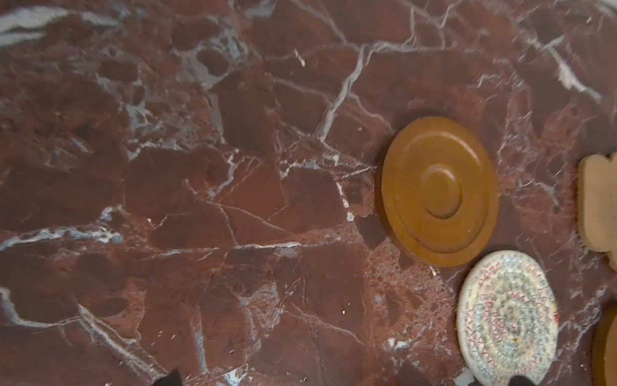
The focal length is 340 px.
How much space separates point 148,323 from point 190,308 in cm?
2.3

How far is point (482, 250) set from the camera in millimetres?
272

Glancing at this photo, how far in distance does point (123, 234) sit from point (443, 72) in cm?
26.2

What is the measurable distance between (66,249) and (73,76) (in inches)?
3.60

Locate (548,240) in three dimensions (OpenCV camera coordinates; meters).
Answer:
(0.221, 0.041, 0.292)

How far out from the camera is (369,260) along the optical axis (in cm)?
24.3

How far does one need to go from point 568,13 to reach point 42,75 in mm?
458

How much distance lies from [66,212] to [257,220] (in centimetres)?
10.2

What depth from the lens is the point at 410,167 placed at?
0.831ft

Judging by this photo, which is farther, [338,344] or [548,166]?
[548,166]

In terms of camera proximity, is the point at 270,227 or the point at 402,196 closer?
the point at 270,227

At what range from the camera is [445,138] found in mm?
264

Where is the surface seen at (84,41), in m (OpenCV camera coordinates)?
(-0.129, -0.082, 0.216)

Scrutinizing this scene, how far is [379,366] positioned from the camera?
23.3 cm

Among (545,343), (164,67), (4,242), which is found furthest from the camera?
(545,343)

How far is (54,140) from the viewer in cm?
20.5

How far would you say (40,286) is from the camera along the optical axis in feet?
0.633

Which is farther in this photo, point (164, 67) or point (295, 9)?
point (295, 9)

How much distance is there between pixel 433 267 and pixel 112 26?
263 mm

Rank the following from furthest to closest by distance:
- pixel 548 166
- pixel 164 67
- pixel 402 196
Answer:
pixel 548 166, pixel 402 196, pixel 164 67

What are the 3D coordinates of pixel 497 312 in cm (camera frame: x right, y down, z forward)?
(15.3, 9.0, 25.9)

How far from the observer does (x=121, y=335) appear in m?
0.198

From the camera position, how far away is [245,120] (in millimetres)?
233
